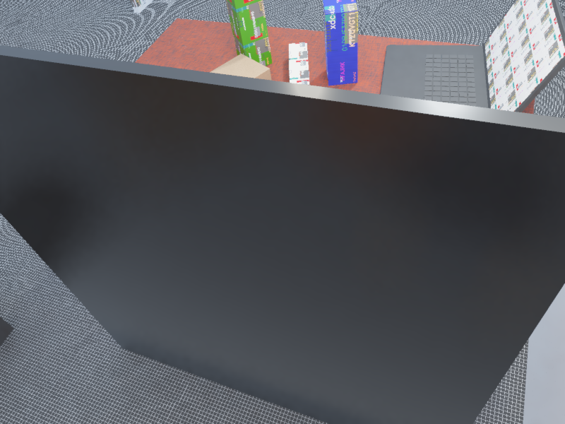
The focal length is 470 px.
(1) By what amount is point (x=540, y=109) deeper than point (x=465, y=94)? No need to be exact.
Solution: Approximately 1059 mm.
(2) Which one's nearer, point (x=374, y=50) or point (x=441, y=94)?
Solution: Point (x=441, y=94).
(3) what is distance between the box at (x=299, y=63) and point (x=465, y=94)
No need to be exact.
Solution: Approximately 400 mm.
